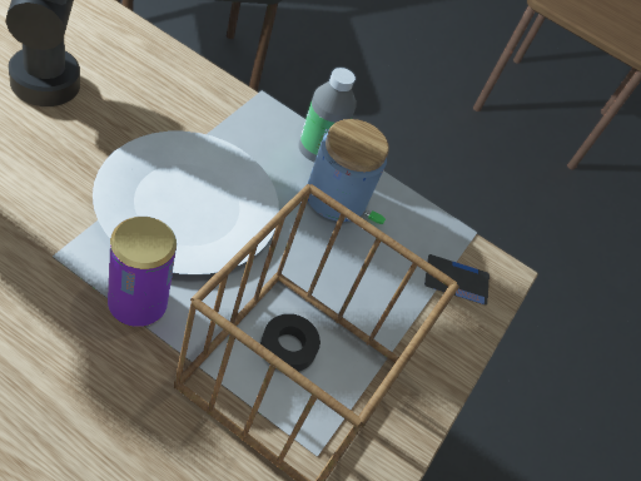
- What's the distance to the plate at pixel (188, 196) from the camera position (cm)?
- Roughly 96.1 cm.
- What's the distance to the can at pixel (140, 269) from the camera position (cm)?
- Roughly 74.7 cm.
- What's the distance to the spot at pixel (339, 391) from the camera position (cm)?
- Roughly 85.2 cm.
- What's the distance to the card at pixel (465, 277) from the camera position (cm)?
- Roughly 99.6 cm.
